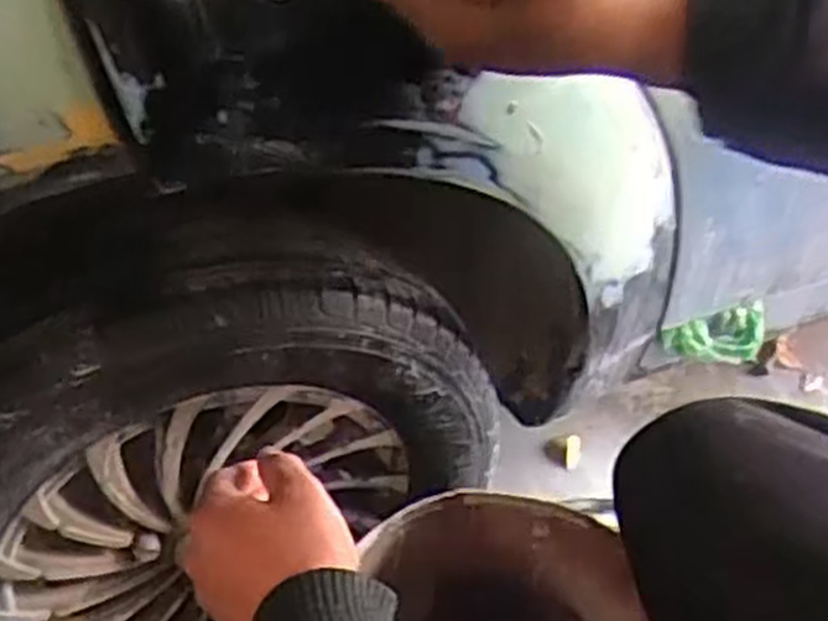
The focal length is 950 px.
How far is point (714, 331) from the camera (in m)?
0.796
